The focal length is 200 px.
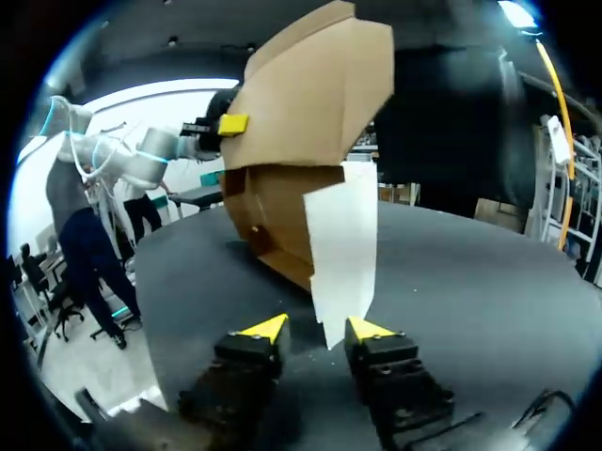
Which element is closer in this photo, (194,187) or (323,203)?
(323,203)

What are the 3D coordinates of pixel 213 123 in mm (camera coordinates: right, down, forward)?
(-150, -175, 227)

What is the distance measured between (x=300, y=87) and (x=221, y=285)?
0.253 meters

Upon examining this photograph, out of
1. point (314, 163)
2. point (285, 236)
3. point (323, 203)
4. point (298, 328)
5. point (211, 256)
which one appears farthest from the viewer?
point (211, 256)

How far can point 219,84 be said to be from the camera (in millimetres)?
2150

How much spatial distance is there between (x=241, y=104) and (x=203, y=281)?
25.4 centimetres

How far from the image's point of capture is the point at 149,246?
396mm

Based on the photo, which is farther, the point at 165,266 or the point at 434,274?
the point at 165,266

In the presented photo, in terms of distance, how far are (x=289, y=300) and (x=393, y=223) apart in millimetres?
321

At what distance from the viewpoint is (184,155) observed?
0.366 metres

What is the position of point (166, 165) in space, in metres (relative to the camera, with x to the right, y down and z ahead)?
(-0.364, -0.184, 0.354)

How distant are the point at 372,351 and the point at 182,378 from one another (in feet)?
0.545

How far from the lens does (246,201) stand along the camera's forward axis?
0.960 feet

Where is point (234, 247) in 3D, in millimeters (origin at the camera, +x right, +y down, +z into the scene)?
(-155, 13, 359)

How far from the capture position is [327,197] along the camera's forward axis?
10.0cm

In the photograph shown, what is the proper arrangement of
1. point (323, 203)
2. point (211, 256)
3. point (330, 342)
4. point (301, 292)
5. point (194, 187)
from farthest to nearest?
point (194, 187) > point (211, 256) > point (301, 292) > point (330, 342) > point (323, 203)

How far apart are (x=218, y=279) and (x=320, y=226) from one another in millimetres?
224

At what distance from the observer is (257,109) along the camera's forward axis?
17.2cm

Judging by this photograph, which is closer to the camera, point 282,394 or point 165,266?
point 282,394

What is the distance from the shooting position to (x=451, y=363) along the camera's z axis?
0.375 feet

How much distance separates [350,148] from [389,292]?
17.3 centimetres

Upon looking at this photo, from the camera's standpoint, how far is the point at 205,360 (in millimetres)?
137

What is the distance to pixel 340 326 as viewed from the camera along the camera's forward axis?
0.150m
